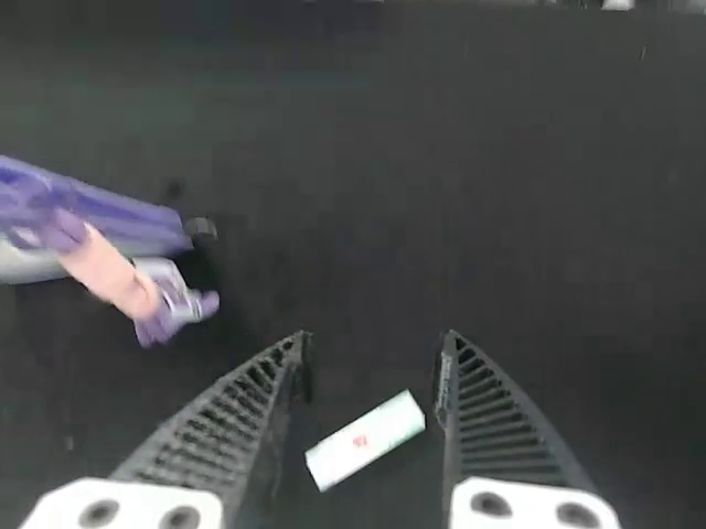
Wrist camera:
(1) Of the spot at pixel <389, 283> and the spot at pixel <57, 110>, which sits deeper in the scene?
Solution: The farther one is the spot at pixel <57, 110>.
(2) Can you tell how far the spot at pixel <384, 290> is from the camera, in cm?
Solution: I'd say 28.9 cm.
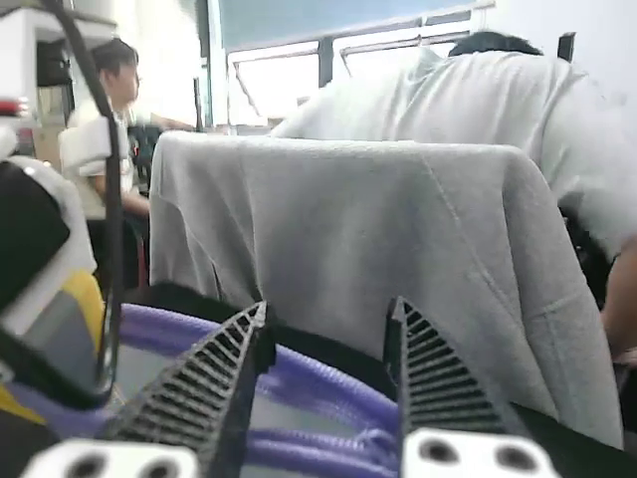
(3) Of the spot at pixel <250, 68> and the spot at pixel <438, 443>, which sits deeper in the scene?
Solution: The farther one is the spot at pixel <250, 68>.
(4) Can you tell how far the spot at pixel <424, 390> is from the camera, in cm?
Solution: I'd say 9.1 cm.
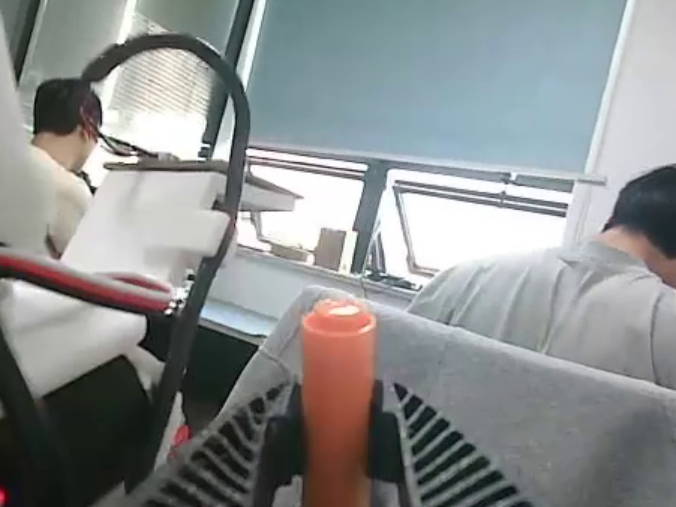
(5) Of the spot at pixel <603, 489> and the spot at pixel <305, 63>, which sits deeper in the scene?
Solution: The farther one is the spot at pixel <305, 63>.
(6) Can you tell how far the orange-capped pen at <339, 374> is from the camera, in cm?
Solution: I'd say 12.0 cm.
